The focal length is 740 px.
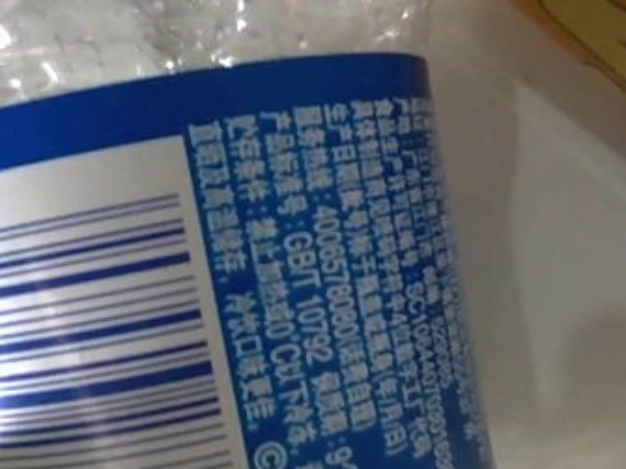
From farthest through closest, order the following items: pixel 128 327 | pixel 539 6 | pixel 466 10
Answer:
pixel 466 10, pixel 539 6, pixel 128 327

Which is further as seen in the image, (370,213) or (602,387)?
(602,387)

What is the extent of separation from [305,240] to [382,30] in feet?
0.202

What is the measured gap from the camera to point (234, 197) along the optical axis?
0.051 metres

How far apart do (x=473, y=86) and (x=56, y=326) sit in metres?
0.075

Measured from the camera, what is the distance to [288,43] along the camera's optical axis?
0.348 feet

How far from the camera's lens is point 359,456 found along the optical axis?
54 mm

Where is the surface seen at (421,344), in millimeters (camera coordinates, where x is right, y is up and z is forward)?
(8, -9, 59)

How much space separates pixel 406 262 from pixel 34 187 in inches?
1.12

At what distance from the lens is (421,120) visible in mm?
64

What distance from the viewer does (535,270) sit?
0.106m

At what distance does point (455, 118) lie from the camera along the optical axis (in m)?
0.106

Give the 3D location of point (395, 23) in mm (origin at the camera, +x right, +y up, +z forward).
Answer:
(12, 30, 106)

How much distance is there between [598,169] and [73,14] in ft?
0.258

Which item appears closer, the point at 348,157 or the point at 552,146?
the point at 348,157

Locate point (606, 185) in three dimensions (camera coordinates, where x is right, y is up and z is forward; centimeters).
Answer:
(4.1, 0.7, 10.6)

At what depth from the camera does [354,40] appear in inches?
4.17

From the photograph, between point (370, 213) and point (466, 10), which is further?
point (466, 10)

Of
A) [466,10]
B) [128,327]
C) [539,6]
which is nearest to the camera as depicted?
[128,327]

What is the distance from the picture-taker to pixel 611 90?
0.348 feet

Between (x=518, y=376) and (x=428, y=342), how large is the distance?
0.052 meters

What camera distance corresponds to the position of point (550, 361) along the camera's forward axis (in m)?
0.106

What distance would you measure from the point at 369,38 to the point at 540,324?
4.7 centimetres
